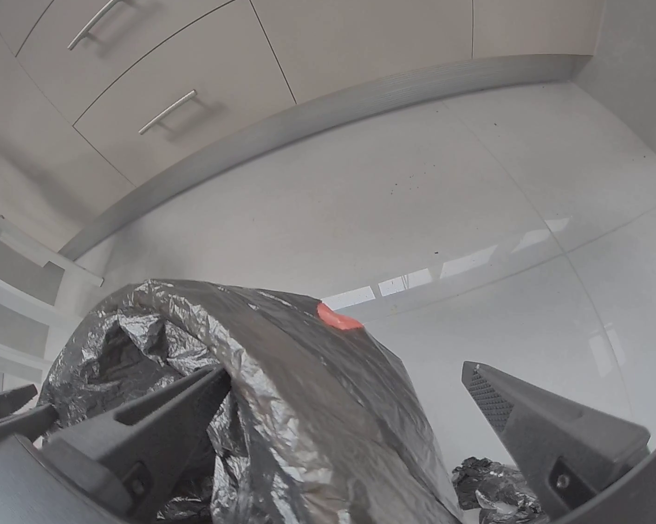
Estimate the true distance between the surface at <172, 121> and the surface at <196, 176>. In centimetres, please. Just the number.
21
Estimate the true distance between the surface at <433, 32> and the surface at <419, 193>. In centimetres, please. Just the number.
32
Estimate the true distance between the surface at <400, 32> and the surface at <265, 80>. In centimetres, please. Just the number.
27
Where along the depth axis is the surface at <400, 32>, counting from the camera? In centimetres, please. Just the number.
31
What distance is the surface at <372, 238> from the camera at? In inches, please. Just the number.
14
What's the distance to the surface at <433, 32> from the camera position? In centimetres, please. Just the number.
31
